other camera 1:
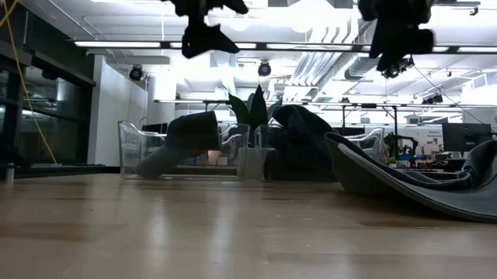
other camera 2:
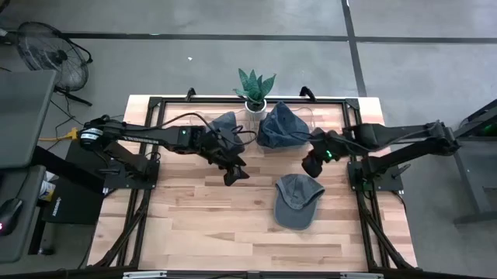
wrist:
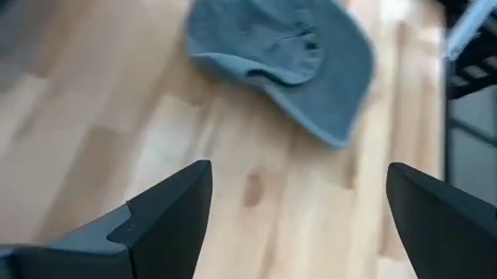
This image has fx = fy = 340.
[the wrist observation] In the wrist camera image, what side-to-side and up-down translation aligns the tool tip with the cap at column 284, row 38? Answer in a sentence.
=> That's 0.2 centimeters to the left and 1.0 centimeters up.
